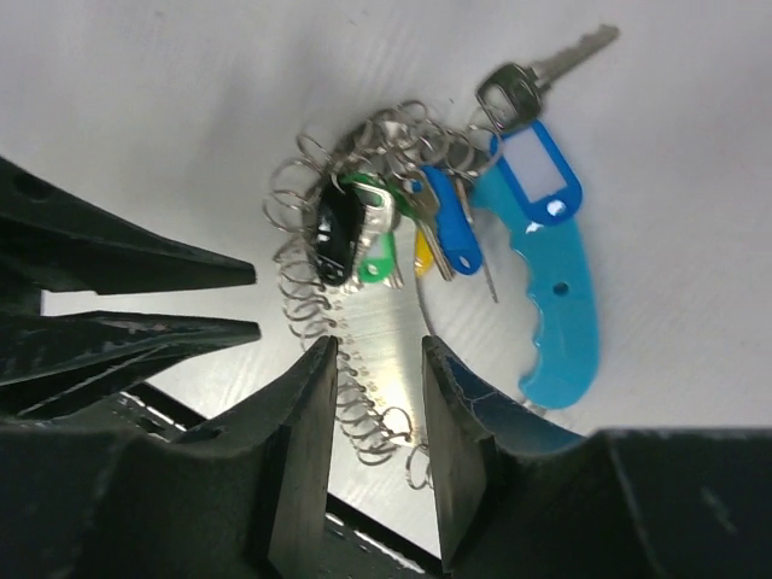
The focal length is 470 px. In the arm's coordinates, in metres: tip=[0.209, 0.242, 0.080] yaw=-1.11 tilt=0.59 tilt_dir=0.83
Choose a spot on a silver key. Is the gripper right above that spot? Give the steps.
Silver key: at (515, 87)
Spot straight below the gripper: (418, 276)
Gap right in the image ≈ 0.036 m
Gap up in the image ≈ 0.081 m
Image right, in the arm's axes = (cos(yaw), sin(yaw)) = (cos(-1.11), sin(-1.11)) = (0.445, -0.896)
Image up, in the arm's axes = (-sin(yaw), cos(yaw)) = (0.896, 0.445)
Move = gap right × image right + gap up × image up = 0.036 × (0.445, -0.896) + 0.081 × (0.896, 0.445) = (0.089, 0.004) m
New position = tip + move = (0.209, 0.242) + (0.089, 0.004) = (0.298, 0.246) m
Distance to move = √(0.089² + 0.004²) = 0.089 m
Lined up (within 0.02 m)? 0.089 ≥ 0.02, so no
